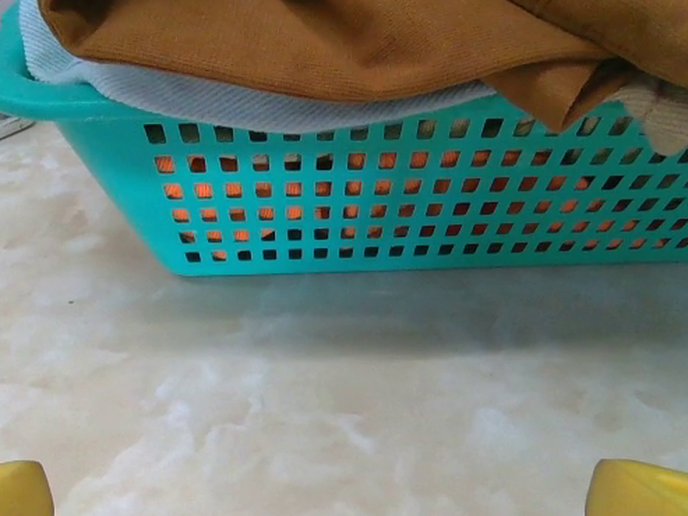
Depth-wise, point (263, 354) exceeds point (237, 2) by 85 mm.
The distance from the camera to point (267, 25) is 127 mm.
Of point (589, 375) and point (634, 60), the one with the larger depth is point (589, 375).
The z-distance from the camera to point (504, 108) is 169 mm.
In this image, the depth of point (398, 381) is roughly 208 mm.
